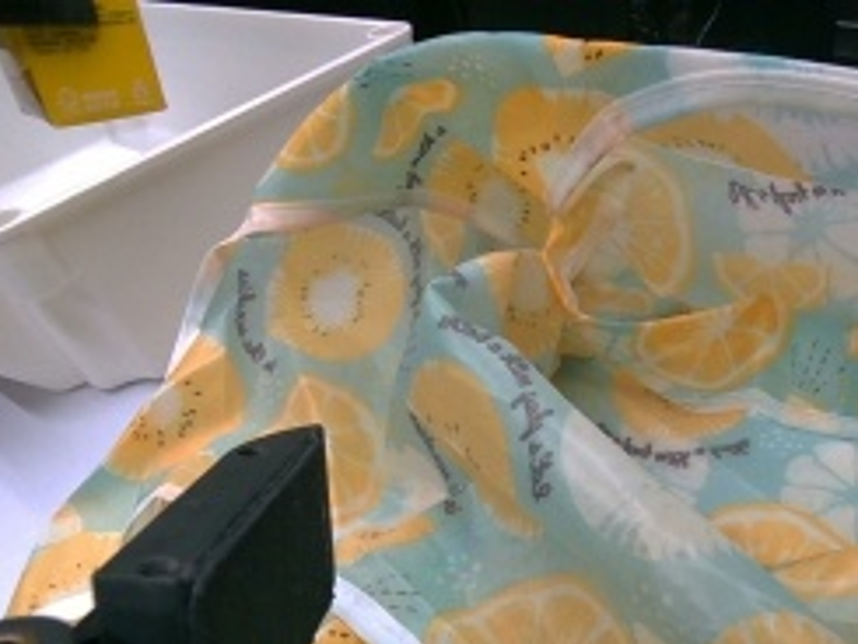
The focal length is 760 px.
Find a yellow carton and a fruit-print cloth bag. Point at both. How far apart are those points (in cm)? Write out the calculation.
Yellow carton: pixel (85, 64), depth ≈ 27.4 cm
Fruit-print cloth bag: pixel (621, 274), depth ≈ 22.8 cm
Offset across the image ≈ 20.8 cm
Depth offset = 27.4 − 22.8 = 4.6 cm
Total distance = √(offset across the image² + depth offset²) = √(20.8² + 4.6²) = 21.3 cm
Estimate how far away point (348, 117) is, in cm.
20.6
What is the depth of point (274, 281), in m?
0.233
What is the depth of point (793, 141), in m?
0.168
